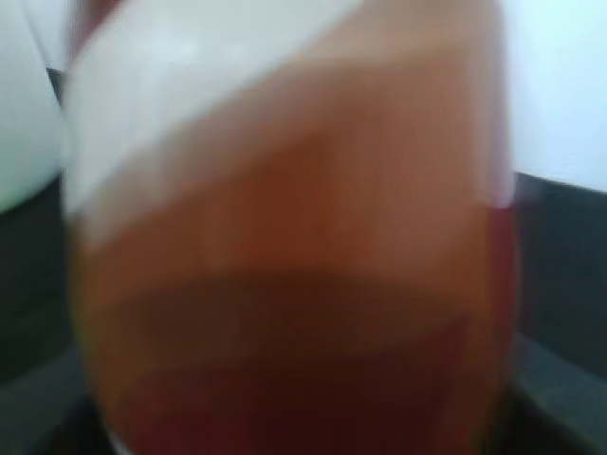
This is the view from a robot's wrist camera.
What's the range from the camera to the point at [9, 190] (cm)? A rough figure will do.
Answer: 21
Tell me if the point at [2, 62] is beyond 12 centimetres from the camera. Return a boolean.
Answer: true
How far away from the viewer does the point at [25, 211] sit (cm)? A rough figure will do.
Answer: 21
